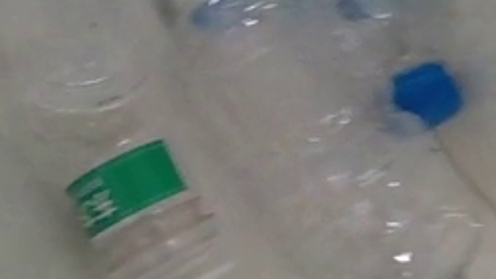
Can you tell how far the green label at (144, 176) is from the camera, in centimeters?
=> 25.2
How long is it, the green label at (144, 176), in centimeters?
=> 3.3
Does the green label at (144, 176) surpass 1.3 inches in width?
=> No.
